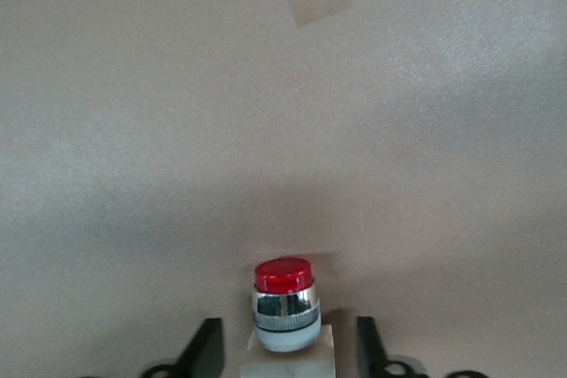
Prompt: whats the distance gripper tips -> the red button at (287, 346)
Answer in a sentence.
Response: Right now, the red button at (287, 346) is 16 millimeters from the gripper tips.

